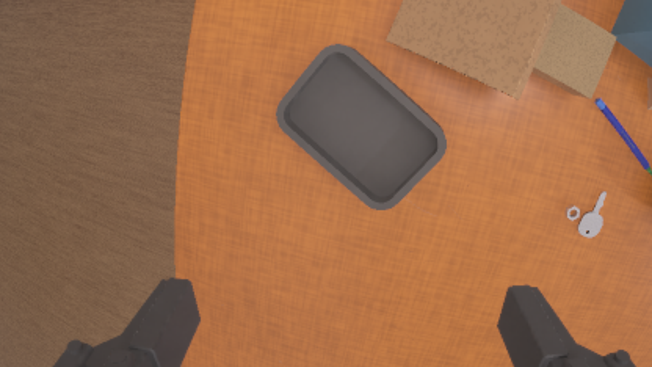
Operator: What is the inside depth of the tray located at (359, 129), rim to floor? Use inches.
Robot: 0.7
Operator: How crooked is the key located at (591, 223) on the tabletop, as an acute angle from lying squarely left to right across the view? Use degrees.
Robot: 75
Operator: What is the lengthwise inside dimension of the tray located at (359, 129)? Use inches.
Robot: 4.8
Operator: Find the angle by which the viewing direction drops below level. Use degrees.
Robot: 68
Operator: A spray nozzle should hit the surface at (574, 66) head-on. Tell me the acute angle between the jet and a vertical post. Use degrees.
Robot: 0
